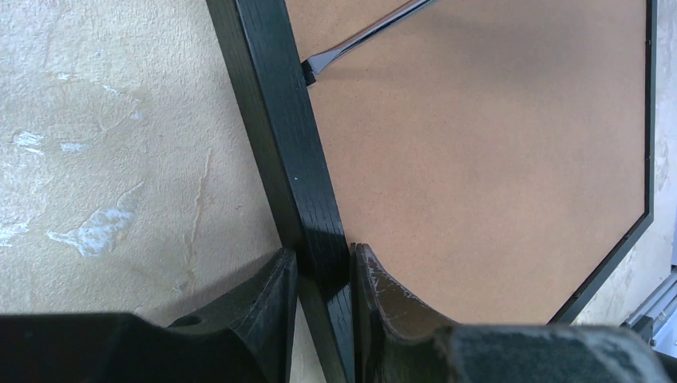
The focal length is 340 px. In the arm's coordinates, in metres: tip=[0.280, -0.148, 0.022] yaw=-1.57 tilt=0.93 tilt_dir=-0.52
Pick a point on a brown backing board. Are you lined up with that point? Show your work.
Brown backing board: pixel (495, 159)
Going straight down, the gripper lands at: (325, 252)
Gap right in the picture ~ 0.129 m
Gap up in the picture ~ 0.045 m
Picture right, in the arm's axes = (cos(yaw), sin(yaw)) = (cos(-1.57), sin(-1.57)) = (0.001, -1.000)
Picture up, in the arm's axes = (-sin(yaw), cos(yaw)) = (1.000, 0.001)
Move = gap right * picture right + gap up * picture up = 0.129 * (0.001, -1.000) + 0.045 * (1.000, 0.001) = (0.045, -0.129) m
Goal = tip + move = (0.280, -0.148) + (0.045, -0.129) = (0.325, -0.277) m
Distance to move = sqrt(0.045**2 + (-0.129)**2) = 0.137 m
Lined up (within 0.02 m)? 0.137 >= 0.02, so no
